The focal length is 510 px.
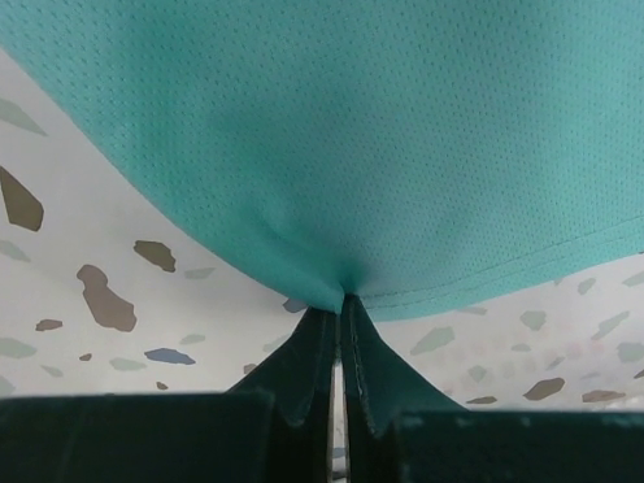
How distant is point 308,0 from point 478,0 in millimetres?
29

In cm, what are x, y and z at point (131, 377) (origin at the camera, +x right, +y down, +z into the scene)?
(-6.4, 4.6, 17.5)

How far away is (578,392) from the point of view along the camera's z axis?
0.716ft

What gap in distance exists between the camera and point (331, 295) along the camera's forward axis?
13.9 centimetres

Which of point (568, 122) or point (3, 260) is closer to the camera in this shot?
point (568, 122)

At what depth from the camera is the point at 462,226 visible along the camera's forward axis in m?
0.12

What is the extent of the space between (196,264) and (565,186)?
0.303 feet

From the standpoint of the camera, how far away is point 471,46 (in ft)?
0.30

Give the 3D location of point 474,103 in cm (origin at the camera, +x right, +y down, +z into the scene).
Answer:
(3.0, -2.7, 10.0)

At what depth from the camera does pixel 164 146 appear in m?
0.10

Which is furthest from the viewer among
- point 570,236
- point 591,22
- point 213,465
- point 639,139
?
point 570,236

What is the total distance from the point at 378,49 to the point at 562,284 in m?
0.10

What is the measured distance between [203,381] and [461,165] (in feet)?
0.40

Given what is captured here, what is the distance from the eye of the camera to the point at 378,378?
0.09 metres

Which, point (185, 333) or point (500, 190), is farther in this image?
point (185, 333)

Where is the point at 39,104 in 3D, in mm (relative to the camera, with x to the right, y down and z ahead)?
(-51, -25, 94)

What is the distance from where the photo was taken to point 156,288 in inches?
5.47

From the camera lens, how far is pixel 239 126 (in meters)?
0.10

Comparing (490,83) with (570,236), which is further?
(570,236)

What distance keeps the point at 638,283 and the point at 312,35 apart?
0.13 meters

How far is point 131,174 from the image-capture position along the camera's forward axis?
0.10 m

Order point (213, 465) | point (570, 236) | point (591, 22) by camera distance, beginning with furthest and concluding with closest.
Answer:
point (570, 236) → point (591, 22) → point (213, 465)

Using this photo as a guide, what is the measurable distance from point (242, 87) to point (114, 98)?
23 millimetres
